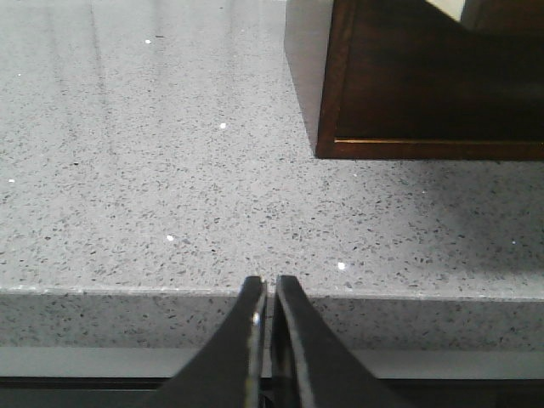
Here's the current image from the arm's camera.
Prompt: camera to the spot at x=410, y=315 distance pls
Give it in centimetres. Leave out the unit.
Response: 18.6

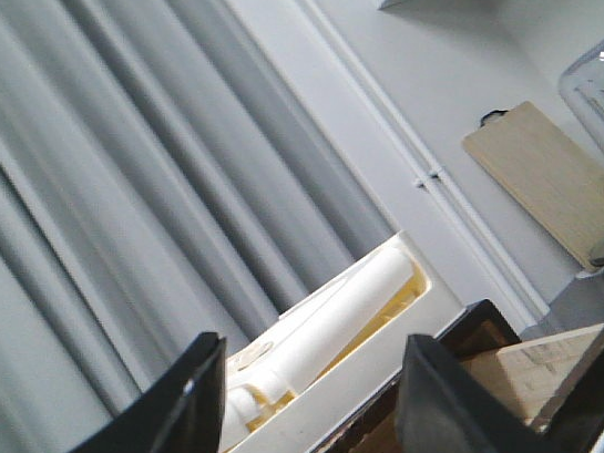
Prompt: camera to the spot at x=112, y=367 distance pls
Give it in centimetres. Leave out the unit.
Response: 76.3

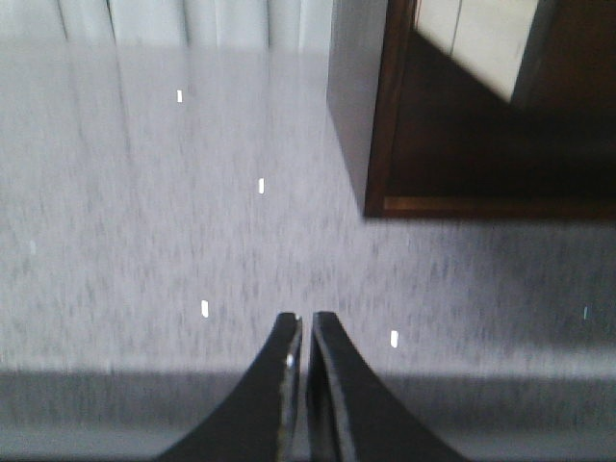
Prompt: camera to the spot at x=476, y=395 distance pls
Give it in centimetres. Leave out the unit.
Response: 19.0

